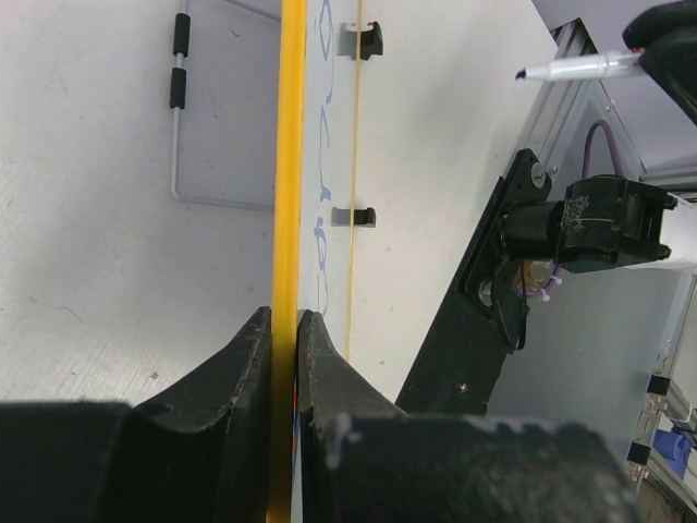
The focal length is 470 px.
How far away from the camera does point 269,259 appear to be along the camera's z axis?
0.37 metres

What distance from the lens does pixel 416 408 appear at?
1.561 ft

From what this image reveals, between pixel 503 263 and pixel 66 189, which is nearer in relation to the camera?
pixel 66 189

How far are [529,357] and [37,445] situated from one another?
62.6 centimetres

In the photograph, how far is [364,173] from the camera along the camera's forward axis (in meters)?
0.43

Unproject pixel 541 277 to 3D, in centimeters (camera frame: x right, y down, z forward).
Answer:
(23.4, 1.9, 59.7)

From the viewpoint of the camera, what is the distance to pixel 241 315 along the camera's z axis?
354mm

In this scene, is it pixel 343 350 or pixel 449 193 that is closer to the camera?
pixel 343 350

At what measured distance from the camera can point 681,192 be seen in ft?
2.48

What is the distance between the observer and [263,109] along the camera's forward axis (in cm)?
36.1

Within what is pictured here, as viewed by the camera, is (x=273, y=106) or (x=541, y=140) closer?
(x=273, y=106)

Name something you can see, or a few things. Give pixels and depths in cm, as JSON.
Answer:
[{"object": "marker", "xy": [579, 68], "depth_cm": 19.5}]

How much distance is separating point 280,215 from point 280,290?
1.9cm

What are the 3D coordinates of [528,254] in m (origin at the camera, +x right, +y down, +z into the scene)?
(0.192, -0.007, 0.526)

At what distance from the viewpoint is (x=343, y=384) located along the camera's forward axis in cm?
8.7

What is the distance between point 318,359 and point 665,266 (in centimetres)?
45.9

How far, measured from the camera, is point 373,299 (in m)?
0.44

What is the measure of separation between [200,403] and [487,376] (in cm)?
51.4
